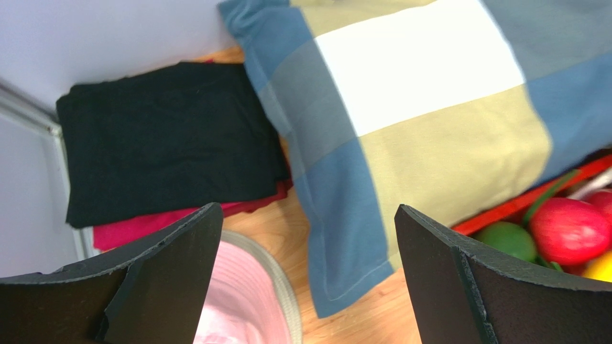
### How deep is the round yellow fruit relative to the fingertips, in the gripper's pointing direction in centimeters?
5.2

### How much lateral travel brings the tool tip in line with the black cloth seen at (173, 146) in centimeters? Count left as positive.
18.7

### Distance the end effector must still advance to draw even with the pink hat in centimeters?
1.9

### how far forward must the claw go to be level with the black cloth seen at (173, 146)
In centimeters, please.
21.5

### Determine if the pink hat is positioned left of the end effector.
Yes

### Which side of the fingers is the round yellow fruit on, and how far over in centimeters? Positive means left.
-30.5

